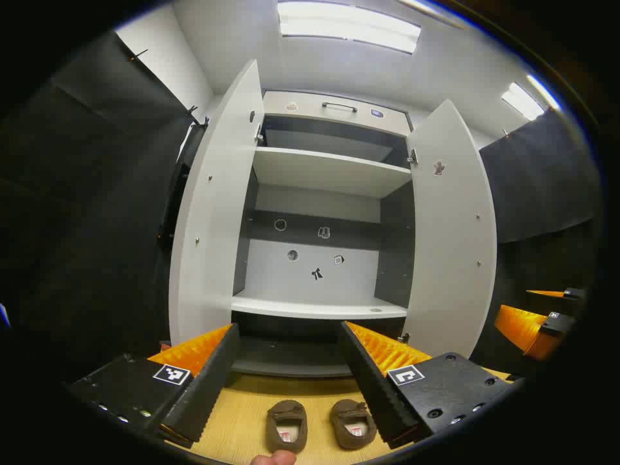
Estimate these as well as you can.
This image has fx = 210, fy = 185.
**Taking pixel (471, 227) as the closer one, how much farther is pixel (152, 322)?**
~339 mm

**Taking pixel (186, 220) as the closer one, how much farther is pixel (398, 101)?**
~1422 mm

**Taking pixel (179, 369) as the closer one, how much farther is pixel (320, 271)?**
~660 mm

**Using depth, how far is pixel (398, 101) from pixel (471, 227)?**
~2144 mm

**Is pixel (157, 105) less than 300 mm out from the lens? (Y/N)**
N

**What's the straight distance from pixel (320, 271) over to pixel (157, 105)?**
~1086 mm

